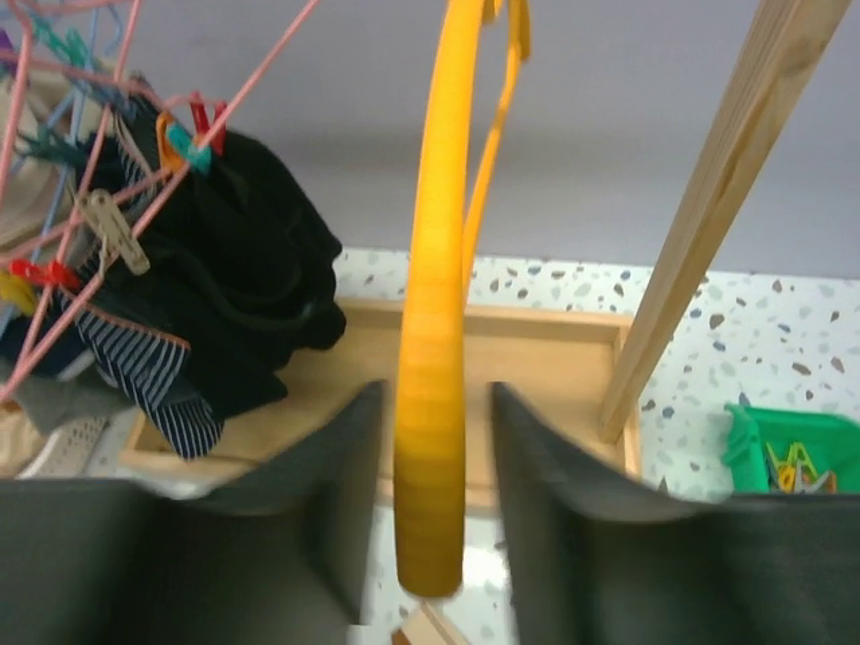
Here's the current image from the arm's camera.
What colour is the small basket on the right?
Green
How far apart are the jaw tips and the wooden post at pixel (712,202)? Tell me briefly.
From the fingertips, the distance to the wooden post at pixel (712,202) comes to 0.222 m.
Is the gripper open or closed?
The gripper looks open, with a gap between its two dark fingers.
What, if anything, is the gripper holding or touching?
A long orange-yellow strip hangs between the fingers, but it's not clear whether they are touching it.
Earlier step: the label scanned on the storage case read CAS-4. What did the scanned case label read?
CAS-4
